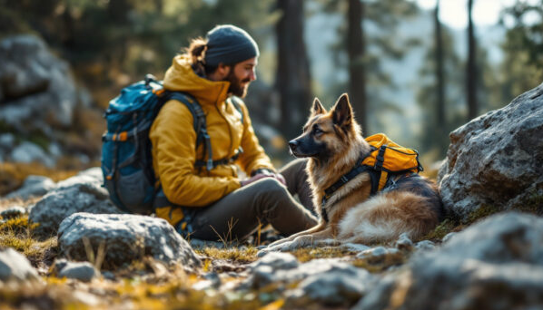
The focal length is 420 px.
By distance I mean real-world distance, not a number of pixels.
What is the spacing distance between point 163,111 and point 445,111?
22580mm

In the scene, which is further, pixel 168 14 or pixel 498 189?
pixel 168 14

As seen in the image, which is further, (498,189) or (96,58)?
(96,58)

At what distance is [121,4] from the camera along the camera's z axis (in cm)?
1504

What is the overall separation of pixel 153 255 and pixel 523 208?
305 cm

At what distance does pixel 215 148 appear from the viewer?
5.07m

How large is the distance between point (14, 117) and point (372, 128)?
30.9 meters

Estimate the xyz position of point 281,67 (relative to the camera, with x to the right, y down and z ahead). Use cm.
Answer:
(41, -341, 1633)

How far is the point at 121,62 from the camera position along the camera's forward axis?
15559 millimetres

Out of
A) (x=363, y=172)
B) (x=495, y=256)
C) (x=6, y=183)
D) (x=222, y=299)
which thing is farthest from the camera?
(x=6, y=183)

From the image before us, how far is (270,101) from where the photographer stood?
24035 mm

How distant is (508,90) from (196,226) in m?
24.7

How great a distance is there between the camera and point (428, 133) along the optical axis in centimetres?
2511

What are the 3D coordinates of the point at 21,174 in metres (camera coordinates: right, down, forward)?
(-5.02, 0.39, 8.41)

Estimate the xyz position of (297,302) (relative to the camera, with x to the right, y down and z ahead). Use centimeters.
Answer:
(13, 76, 216)

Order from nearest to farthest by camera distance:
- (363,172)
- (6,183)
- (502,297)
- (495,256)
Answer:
(502,297) < (495,256) < (363,172) < (6,183)

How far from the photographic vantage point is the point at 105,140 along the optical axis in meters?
4.92

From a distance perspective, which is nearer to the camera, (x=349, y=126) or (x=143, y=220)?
(x=143, y=220)

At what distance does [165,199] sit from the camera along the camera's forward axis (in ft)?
15.9

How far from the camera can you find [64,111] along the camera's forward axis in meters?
12.4

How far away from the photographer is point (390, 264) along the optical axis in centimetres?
286

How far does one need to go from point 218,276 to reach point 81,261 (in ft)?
3.61

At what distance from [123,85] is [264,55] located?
1759 cm
